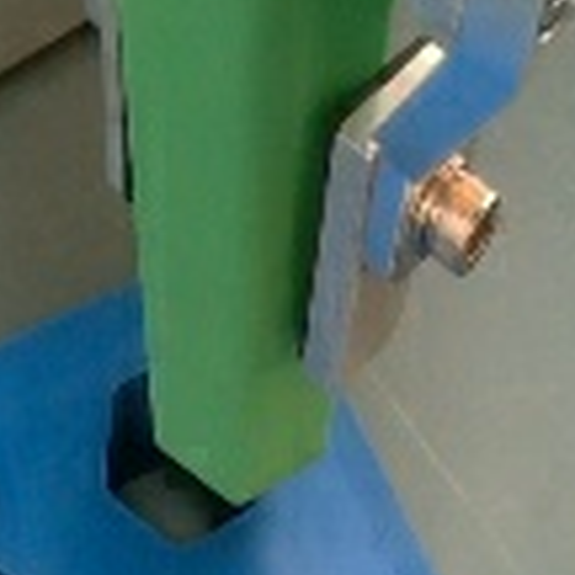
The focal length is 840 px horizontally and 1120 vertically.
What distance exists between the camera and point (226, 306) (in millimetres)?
135

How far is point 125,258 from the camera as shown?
300 mm

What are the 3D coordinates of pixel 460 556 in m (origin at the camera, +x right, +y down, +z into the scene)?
(0.056, 0.066, 0.273)

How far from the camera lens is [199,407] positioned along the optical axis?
0.504 ft

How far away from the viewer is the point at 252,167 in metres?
0.119

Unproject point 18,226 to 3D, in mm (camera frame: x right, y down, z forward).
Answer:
(-98, -17, 298)

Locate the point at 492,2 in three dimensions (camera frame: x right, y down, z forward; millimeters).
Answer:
(22, -23, 97)

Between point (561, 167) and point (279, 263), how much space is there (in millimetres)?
257

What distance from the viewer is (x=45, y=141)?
1.041 feet

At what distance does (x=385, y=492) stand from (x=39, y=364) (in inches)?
3.78

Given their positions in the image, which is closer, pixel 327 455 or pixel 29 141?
pixel 327 455

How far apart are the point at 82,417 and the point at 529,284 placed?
187mm

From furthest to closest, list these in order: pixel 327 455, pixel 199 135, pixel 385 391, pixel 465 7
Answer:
1. pixel 385 391
2. pixel 327 455
3. pixel 199 135
4. pixel 465 7

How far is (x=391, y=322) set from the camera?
142 millimetres

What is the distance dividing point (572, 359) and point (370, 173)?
8.89 inches

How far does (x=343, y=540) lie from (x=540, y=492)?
0.342 feet

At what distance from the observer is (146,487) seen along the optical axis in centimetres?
26.0

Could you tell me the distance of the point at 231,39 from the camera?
4.28 inches

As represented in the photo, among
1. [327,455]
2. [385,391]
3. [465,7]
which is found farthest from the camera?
[385,391]

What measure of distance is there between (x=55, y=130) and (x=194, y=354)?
0.645 ft

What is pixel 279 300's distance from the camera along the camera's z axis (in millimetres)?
137

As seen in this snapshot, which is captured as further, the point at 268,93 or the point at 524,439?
the point at 524,439

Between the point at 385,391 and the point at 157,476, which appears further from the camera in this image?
the point at 385,391
